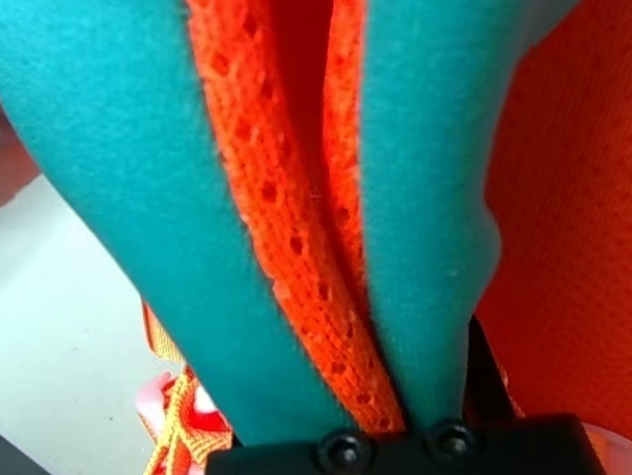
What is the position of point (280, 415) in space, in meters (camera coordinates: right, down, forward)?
(-0.005, 0.024, 0.076)

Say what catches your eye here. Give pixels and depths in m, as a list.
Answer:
- backpack (255,150): 0.059 m

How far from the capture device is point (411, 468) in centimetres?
6.9

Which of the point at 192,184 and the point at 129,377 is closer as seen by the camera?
the point at 192,184

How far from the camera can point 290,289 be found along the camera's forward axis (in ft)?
0.216

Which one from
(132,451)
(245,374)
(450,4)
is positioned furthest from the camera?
(132,451)

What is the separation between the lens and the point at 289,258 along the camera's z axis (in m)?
0.064

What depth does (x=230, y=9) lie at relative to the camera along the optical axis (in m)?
0.053

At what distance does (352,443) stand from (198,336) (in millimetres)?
24

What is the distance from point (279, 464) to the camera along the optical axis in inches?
2.82

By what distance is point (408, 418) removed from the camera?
0.259ft

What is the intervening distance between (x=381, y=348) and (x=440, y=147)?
28 millimetres

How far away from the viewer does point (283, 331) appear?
69 mm

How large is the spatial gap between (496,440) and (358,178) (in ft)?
0.124

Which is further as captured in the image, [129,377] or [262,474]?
[129,377]

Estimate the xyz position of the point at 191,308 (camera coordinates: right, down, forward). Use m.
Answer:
(-0.015, 0.009, 0.068)

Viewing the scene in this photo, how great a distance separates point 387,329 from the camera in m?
0.071
